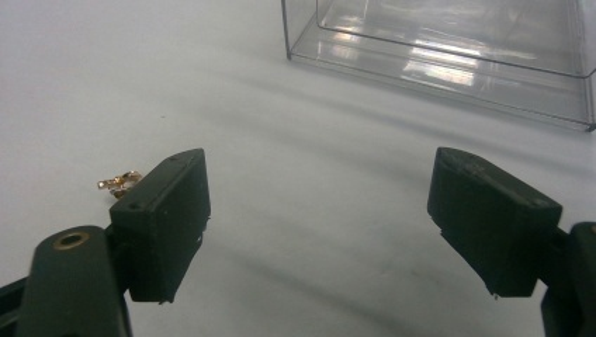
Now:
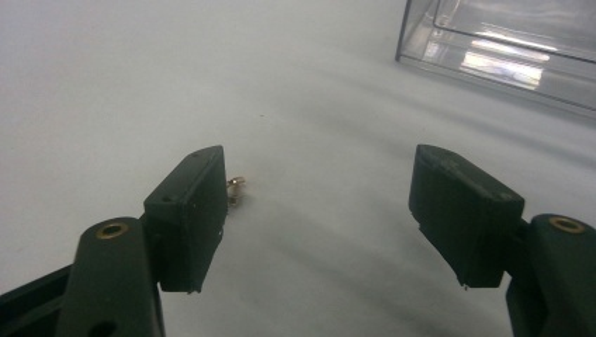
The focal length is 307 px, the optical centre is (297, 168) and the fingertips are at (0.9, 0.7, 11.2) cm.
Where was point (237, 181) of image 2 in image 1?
[131, 175]
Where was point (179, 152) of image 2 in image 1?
[82, 156]
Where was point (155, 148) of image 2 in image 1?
[58, 154]
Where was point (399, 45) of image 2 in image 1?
[287, 44]
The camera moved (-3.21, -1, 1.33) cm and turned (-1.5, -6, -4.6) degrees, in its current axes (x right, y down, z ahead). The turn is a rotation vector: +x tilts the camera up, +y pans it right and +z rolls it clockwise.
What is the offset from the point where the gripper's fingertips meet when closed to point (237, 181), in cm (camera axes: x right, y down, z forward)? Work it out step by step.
In image 1: (131, 175)
Lens distortion: small
Without the rotation = (131, 175) rotated by (1.5, 6, 4.6) degrees = (171, 155)
Shift in x = 171 - 237 = -66 px
Pixels from centre = 171 - 297 = -126 px
Depth = (focal length · move right - pixels from centre · move ahead) / shift = (307 · (-3.21) - (-126) · 1.33) / (-66) = (-985.47 - (-167.58)) / (-66) = -817.89 / (-66) = 12.4 cm
Right of the camera = (x - centre x) · depth / focal length = (237 - 297) · 12.4 / 307 = -2.4 cm
Down from the camera = (y - centre y) · depth / focal length = (181 - 168) · 12.4 / 307 = 0.5 cm
Offset = (right, down, depth) - fingertips = (-2.4, 0.5, 12.4) - (0.9, 0.7, 11.2) = (-3.3, -0.2, 1.2) cm
Between the fingers? maybe
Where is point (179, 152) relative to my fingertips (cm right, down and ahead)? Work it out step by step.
In image 1: (82, 156)
Lens distortion: small
Without the rotation = (82, 156) rotated by (1.5, 6, 4.6) degrees = (128, 134)
Shift in x = 128 - 179 = -51 px
Pixels from centre = 128 - 297 = -169 px
Depth = (focal length · move right - pixels from centre · move ahead) / shift = (307 · (-3.21) - (-169) · 1.33) / (-51) = (-985.47 - (-224.77)) / (-51) = -760.7 / (-51) = 14.9 cm
Right of the camera = (x - centre x) · depth / focal length = (179 - 297) · 14.9 / 307 = -5.7 cm
Down from the camera = (y - centre y) · depth / focal length = (152 - 168) · 14.9 / 307 = -0.8 cm
Offset = (right, down, depth) - fingertips = (-5.7, -0.8, 14.9) - (0.9, 0.7, 11.2) = (-6.6, -1.5, 3.7) cm
Between the fingers? no
